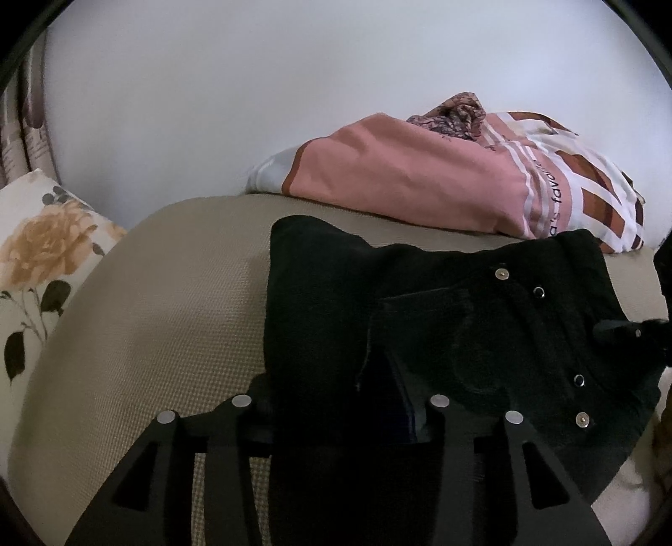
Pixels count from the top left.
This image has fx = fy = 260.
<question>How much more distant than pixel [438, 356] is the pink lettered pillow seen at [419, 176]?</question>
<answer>approximately 0.113 m</answer>
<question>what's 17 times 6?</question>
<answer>it's 102</answer>
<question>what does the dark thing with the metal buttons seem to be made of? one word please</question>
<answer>fabric</answer>
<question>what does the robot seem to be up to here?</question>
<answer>it seems to be handling a dark garment with buttons that's draped over a sofa or chair.</answer>
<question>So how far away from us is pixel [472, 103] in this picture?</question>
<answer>approximately 0.255 m</answer>
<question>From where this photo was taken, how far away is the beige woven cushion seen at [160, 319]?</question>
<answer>approximately 0.173 m</answer>
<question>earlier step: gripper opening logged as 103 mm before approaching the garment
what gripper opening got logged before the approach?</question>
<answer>103 mm</answer>
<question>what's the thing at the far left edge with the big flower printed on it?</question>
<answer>it looks like a cream cushion or piece of fabric with an orange-ish rose on it.</answer>
